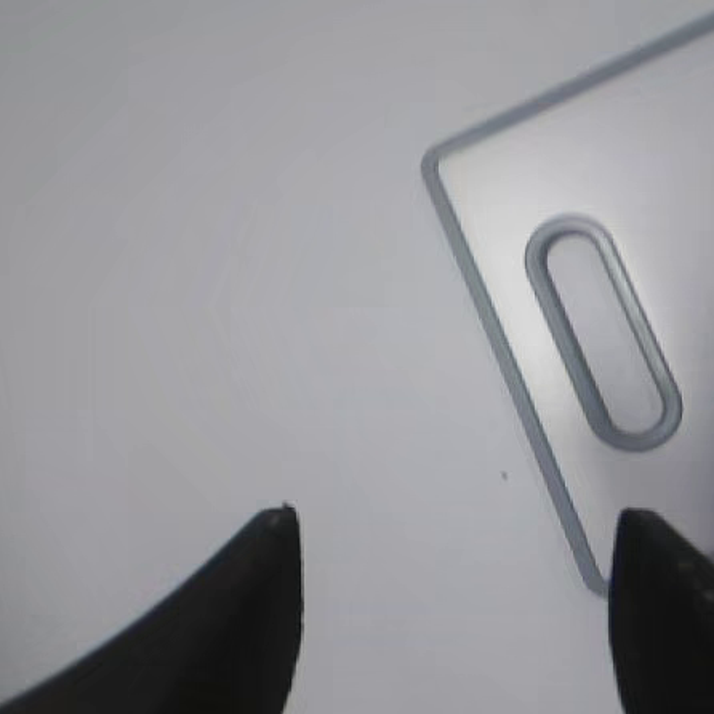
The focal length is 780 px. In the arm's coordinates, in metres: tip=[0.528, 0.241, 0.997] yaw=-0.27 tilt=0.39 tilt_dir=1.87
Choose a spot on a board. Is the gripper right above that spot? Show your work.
Board: at (692, 328)
Going straight down, the gripper lands at: (561, 420)
Offset right in the picture ≈ 0.054 m
Offset up in the picture ≈ 0.041 m
Picture right, in the arm's axes = (cos(yaw), sin(yaw)) = (cos(-0.27), sin(-0.27)) = (0.964, -0.267)
Picture up, in the arm's axes = (-sin(yaw), cos(yaw)) = (0.267, 0.964)
Move = offset right × picture right + offset up × picture up = 0.054 × (0.964, -0.267) + 0.041 × (0.267, 0.964) = (0.063, 0.025) m
New position = tip + move = (0.528, 0.241) + (0.063, 0.025) = (0.591, 0.266) m
Length of the move = √(0.063² + 0.025²) = 0.068 m
Lined up (within 0.02 m)? 0.068 ≥ 0.02, so no
